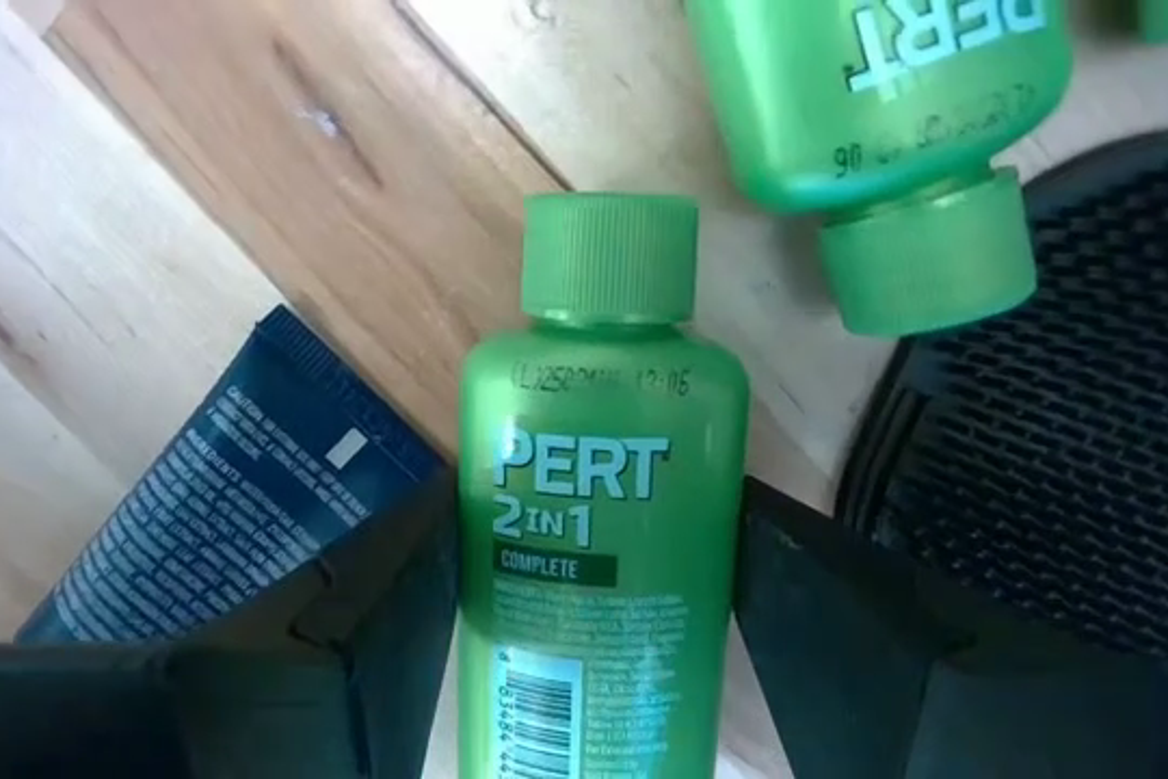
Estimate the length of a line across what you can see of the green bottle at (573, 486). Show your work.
Real size ≈ 3.8 cm
Endpoints: (459, 486), (740, 486)
Size in pixels = 740 − 459 = 281 px
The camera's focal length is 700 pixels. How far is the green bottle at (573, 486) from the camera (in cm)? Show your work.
Distance = focal length × real size / size in pixels = 700 × 3.8 / 281 = 9.5 cm
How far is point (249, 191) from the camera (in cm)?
10.8
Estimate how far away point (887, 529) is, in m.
0.108
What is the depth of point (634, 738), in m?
0.092
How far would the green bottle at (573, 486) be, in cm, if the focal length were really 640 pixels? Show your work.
Distance = focal length × real size / size in pixels = 640 × 3.8 / 281 = 8.7 cm
